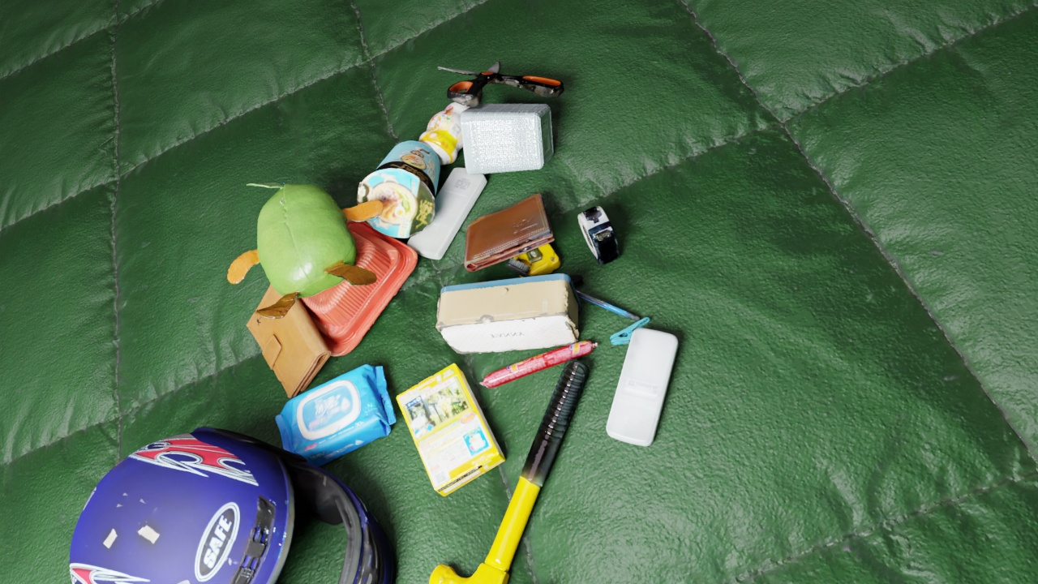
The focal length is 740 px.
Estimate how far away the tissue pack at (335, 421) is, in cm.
94.3
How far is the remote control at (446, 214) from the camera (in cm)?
107.6
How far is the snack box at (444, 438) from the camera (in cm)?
90.2
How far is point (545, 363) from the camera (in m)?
0.908
